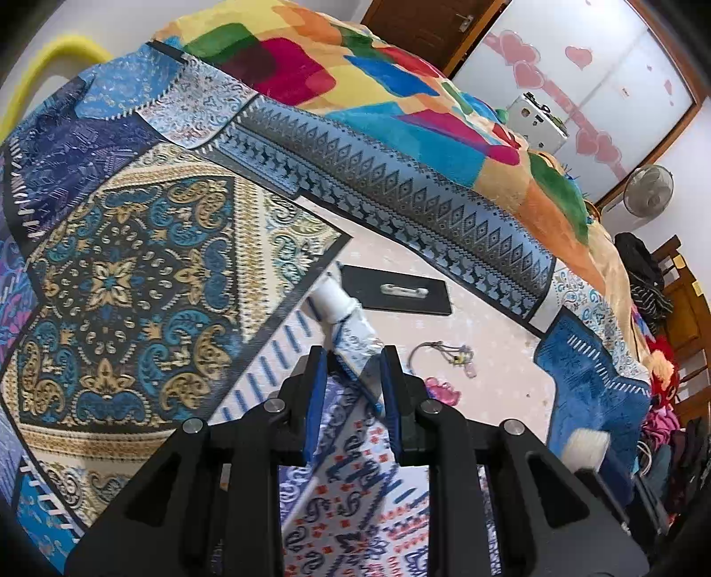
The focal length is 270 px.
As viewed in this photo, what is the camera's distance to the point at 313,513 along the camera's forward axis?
0.283 feet

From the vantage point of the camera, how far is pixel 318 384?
0.097m

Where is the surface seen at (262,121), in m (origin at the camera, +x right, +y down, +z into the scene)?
(-0.100, -0.178, 0.244)

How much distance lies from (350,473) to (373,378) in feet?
0.153

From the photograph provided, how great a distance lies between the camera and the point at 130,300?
101 mm

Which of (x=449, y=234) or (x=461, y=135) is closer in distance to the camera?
(x=449, y=234)

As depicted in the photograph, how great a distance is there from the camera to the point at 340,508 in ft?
0.298

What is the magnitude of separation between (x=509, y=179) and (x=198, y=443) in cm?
28.0

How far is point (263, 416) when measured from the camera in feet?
0.235

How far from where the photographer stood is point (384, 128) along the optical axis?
0.231 m

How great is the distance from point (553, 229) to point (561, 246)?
0.070ft

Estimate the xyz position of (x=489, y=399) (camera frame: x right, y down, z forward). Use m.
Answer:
(0.086, 0.073, 0.149)

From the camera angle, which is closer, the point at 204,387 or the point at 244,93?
the point at 204,387

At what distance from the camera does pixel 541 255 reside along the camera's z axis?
0.223 metres

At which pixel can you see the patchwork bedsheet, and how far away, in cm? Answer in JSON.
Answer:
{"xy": [133, 275], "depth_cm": 10.6}

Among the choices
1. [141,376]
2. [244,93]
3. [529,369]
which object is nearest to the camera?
[141,376]

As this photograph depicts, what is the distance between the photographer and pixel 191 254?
0.125 metres

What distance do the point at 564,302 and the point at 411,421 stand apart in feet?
0.826
